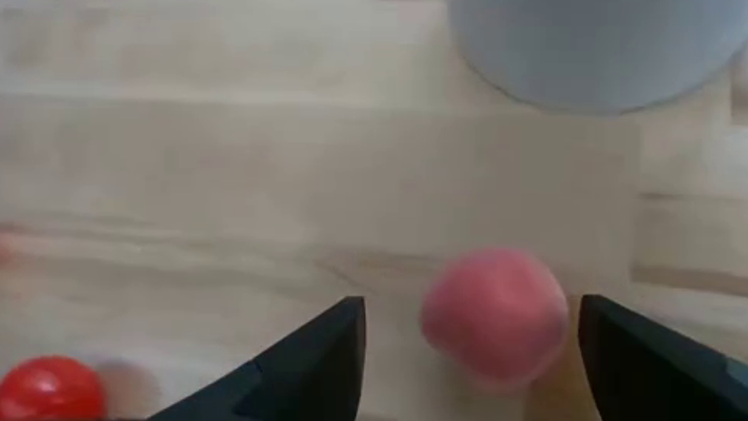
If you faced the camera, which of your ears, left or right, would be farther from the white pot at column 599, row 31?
Right.
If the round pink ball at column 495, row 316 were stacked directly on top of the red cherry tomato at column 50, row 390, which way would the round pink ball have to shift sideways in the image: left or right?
Left.
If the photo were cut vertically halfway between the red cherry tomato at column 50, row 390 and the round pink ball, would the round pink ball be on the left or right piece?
Right.
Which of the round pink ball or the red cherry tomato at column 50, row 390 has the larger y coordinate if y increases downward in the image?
The red cherry tomato.
